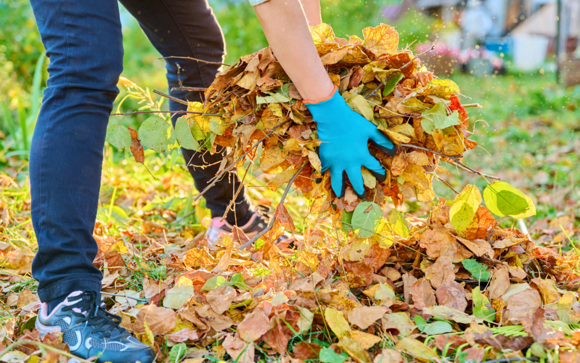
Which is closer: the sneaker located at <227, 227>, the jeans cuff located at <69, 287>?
The jeans cuff
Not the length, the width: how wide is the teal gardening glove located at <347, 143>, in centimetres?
12.0 centimetres
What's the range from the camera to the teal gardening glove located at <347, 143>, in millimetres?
978 millimetres
